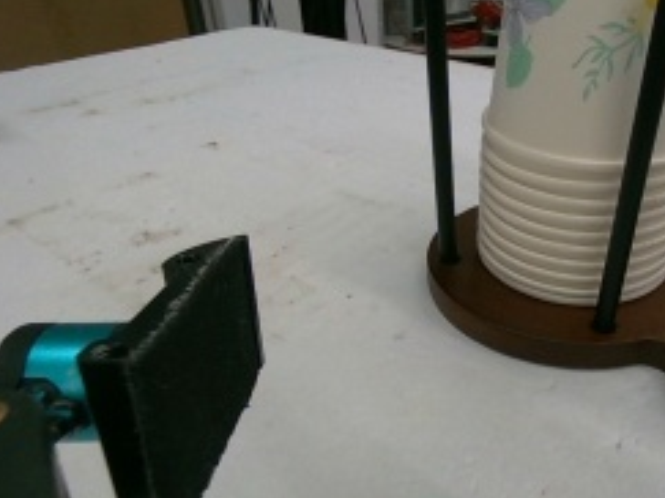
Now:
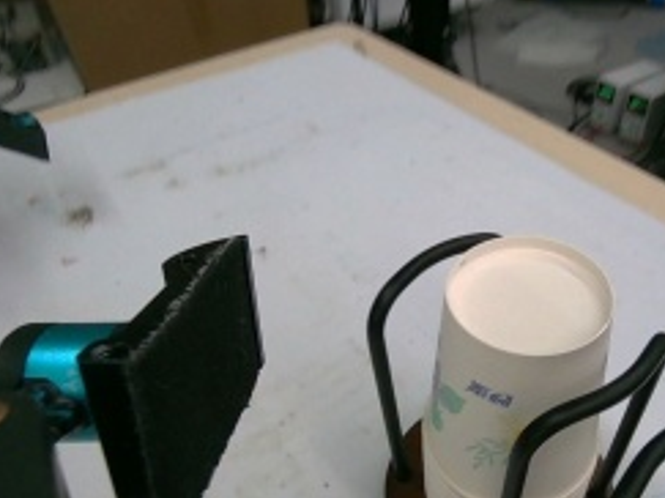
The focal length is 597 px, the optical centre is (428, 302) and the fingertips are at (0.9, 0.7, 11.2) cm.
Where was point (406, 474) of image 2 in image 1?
[457, 259]
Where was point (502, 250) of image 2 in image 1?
out of view
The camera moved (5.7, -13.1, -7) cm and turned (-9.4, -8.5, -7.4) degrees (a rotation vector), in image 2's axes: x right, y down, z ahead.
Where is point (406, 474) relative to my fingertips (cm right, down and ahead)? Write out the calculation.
Match in image 1: (457, 259)
Lens distortion: small
Corrected for the turn = (457, 259) rotated by (9.4, 8.5, 7.4) degrees = (561, 167)
Parallax in y = 167 - 474 = -307 px
Pixels from centre = 167 - 302 = -135 px
Depth = (focal length * move down - pixels from centre * move ahead) / parallax = (597 * (-13.1) - (-135) * (-7)) / (-307) = (-7820.7 - 945) / (-307) = -8765.7 / (-307) = 28.6 cm
Right of the camera = (x - centre x) * depth / focal length = (406 - 428) * 28.6 / 597 = -1.1 cm
Down from the camera = (y - centre y) * depth / focal length = (474 - 302) * 28.6 / 597 = 8.2 cm
Offset = (right, down, depth) - fingertips = (-1.1, 8.2, 28.6) - (0.9, 0.7, 11.2) = (-2.0, 7.5, 17.4) cm
Is that point where the fingertips would close? no
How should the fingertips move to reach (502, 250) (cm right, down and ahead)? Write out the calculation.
Match in image 1: out of view, so can't triangulate
Depth ≈ 20.6 cm
Right of the camera = (x - centre x) * depth / focal length = (502 - 428) * 20.6 / 597 = 2.6 cm
Down from the camera = (y - centre y) * depth / focal length = (250 - 302) * 20.6 / 597 = -1.8 cm
Offset = (right, down, depth) - fingertips = (2.6, -1.8, 20.6) - (0.9, 0.7, 11.2) = (1.7, -2.5, 9.4) cm
Is that point where the fingertips would close? no
